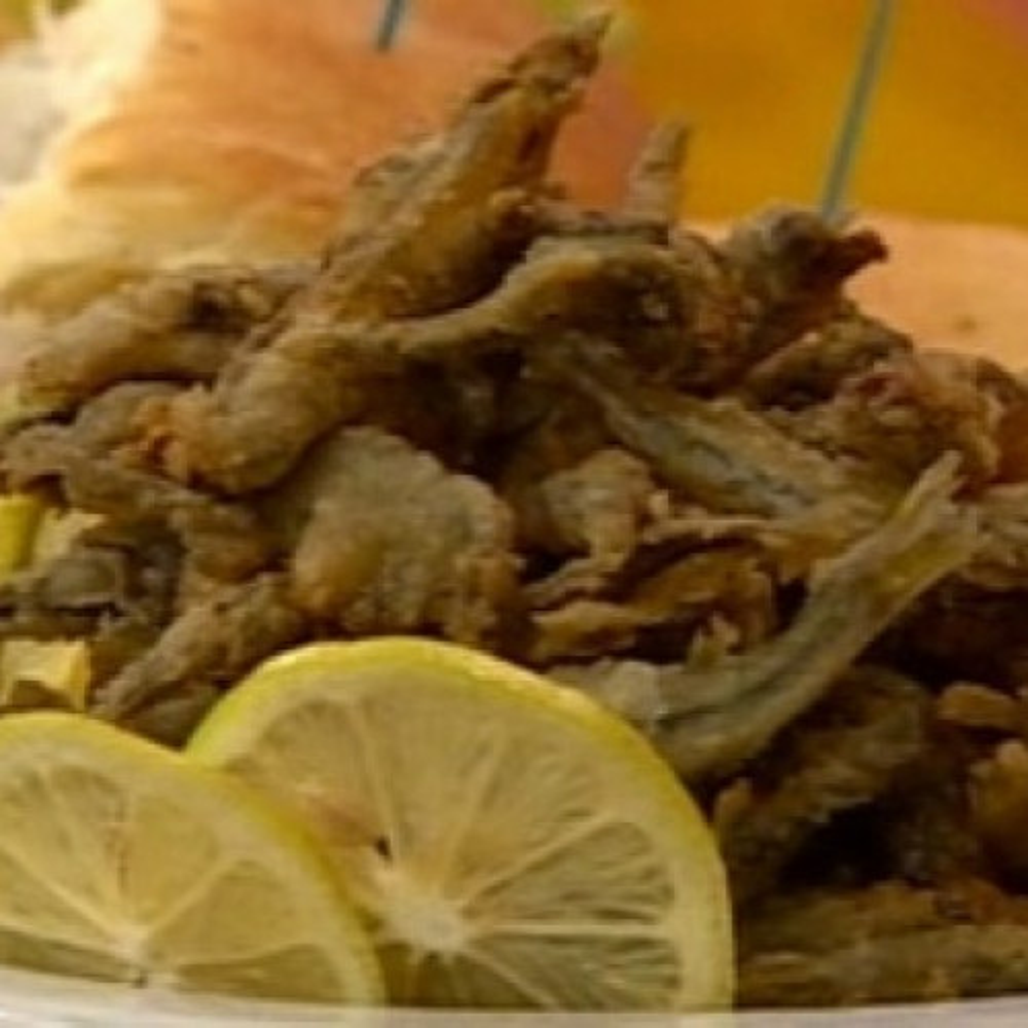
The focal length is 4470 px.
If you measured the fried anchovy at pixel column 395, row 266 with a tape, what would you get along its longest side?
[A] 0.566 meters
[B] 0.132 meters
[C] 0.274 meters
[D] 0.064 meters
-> D
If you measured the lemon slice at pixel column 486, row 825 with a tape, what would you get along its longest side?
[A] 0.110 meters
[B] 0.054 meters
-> B
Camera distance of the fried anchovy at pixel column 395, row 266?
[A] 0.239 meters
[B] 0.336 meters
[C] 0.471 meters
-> C
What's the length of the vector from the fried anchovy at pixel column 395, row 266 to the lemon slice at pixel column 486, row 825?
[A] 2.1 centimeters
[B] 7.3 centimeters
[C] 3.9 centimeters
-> B
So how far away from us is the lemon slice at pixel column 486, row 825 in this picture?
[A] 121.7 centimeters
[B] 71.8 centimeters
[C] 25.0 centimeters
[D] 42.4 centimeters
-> D
